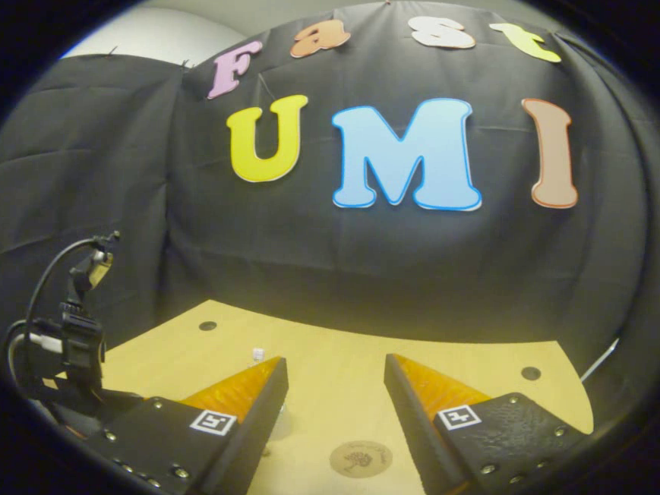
depth from camera for pixel (488, 100)
37.6 centimetres
Under 20 centimetres from the camera, pixel (517, 141)?
no
Compare the depth of pixel (445, 184) and pixel (156, 225). Which is farther?
pixel (156, 225)
Pick the nearer of pixel (191, 301) and pixel (390, 228).
pixel (390, 228)
What distance is pixel (163, 236) from the camera at?
86.3 centimetres
